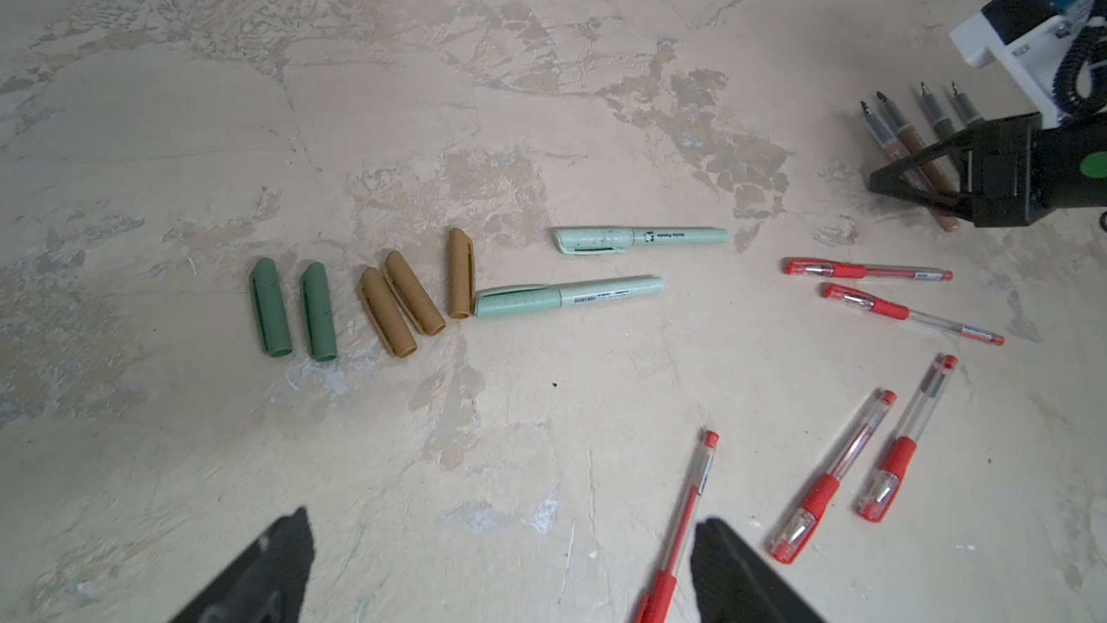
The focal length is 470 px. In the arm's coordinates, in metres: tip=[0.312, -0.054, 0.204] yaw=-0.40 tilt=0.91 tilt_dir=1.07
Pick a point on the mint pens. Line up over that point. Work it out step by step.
Mint pens: pixel (571, 300)
Going straight down, the gripper lands at: (450, 527)
Offset right in the image ≈ 0.075 m
Offset up in the image ≈ 0.127 m
Image right, in the arm's axes = (cos(yaw), sin(yaw)) = (cos(-0.40), sin(-0.40)) = (0.921, -0.389)
Image up, in the arm's axes = (-sin(yaw), cos(yaw)) = (0.389, 0.921)
Move = offset right × image right + offset up × image up = 0.075 × (0.921, -0.389) + 0.127 × (0.389, 0.921) = (0.118, 0.088) m
Goal = tip + move = (0.312, -0.054) + (0.118, 0.088) = (0.430, 0.034) m
Distance to move = √(0.118² + 0.088²) = 0.147 m
Lined up before the move (within 0.02 m)? 0.147 ≥ 0.02, so no
